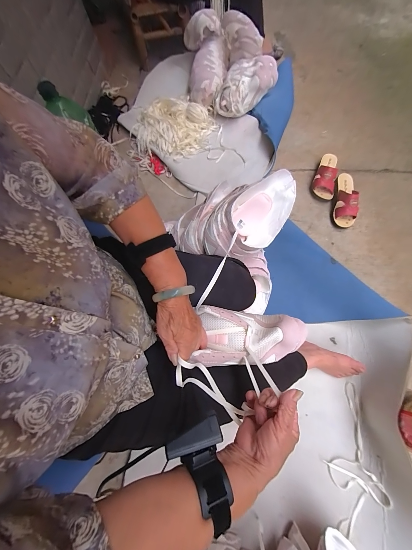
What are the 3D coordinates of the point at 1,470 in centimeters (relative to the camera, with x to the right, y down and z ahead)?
(-15.6, 14.9, 16.5)

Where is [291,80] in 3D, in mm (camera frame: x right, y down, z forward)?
(404, -920, 1024)

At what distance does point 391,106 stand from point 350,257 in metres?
0.805

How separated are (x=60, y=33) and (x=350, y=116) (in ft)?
4.011

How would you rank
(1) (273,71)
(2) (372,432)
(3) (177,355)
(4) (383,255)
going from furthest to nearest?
(1) (273,71)
(4) (383,255)
(2) (372,432)
(3) (177,355)

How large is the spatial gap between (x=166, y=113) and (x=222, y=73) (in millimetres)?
294

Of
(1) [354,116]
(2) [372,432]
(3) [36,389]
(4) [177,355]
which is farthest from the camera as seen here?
(1) [354,116]

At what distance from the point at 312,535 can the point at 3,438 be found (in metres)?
0.798

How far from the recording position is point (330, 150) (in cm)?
94.3

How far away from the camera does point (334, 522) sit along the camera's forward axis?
57.3 centimetres

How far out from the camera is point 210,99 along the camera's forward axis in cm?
95.4

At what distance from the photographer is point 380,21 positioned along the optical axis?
1.123 m

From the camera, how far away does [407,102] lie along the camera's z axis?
100.6 cm

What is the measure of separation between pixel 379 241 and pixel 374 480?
74.5cm

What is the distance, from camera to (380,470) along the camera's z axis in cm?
59.0

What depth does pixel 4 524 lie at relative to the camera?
0.159 m

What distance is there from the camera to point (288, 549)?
0.515 m

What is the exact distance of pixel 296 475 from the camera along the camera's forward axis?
611mm

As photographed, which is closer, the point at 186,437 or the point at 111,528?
the point at 111,528

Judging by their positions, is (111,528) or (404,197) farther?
(404,197)

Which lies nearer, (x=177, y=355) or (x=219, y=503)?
(x=219, y=503)

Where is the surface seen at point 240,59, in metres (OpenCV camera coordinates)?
(0.148, -0.912, 0.917)

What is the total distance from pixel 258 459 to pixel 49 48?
1229mm
